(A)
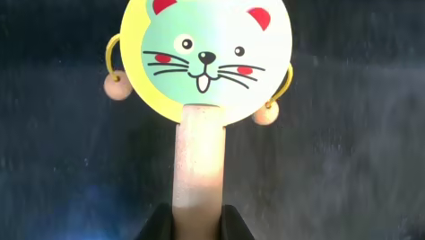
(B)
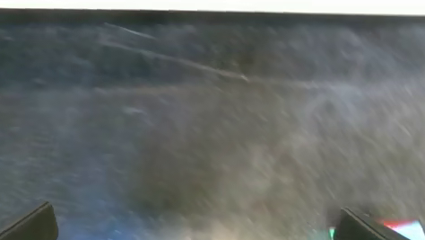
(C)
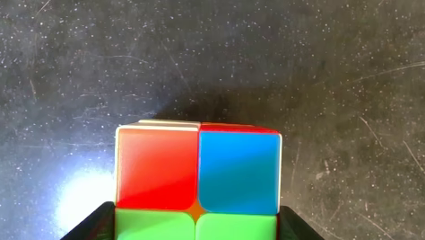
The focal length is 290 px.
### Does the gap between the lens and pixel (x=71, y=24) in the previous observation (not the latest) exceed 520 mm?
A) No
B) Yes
A

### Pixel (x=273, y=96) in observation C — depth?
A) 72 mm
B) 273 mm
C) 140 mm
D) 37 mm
C

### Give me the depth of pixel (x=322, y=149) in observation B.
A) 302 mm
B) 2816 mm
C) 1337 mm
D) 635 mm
A

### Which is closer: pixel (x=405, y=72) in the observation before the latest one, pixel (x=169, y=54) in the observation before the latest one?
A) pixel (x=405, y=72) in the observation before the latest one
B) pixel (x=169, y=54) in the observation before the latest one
B

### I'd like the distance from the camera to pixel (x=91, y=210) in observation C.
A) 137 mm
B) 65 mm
A

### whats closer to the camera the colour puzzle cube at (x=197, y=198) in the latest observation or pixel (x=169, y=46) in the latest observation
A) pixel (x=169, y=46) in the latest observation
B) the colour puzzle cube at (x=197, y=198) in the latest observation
B

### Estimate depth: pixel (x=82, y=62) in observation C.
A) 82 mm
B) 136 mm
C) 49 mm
B

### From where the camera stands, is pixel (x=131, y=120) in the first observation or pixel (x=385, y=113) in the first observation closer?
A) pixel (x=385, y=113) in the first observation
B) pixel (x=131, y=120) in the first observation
B

